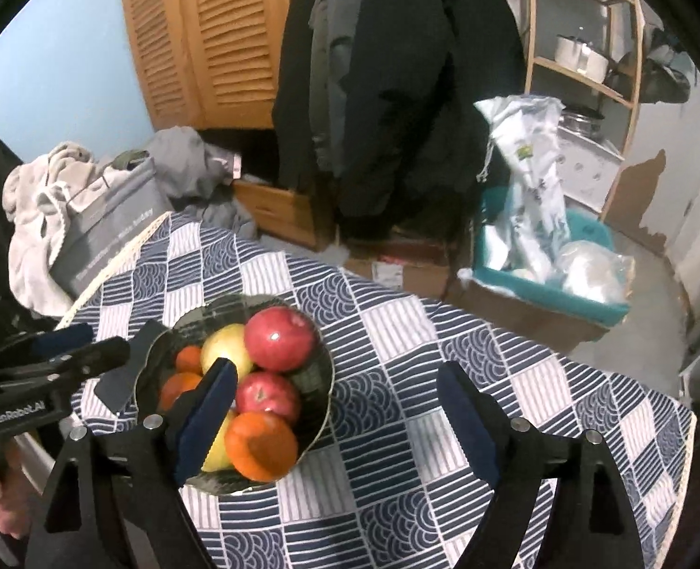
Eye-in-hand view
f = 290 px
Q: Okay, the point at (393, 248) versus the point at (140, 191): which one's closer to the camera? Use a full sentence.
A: Between the point at (393, 248) and the point at (140, 191), the one more in the foreground is the point at (140, 191).
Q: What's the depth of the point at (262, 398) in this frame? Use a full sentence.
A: The point at (262, 398) sits 9.7 inches from the camera.
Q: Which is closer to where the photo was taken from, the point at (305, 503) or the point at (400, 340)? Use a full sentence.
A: When the point at (305, 503) and the point at (400, 340) are compared by distance to the camera, the closer is the point at (305, 503).
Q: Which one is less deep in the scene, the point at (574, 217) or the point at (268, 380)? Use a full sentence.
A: Looking at the point at (574, 217) and the point at (268, 380), the camera sits closer to the point at (268, 380).
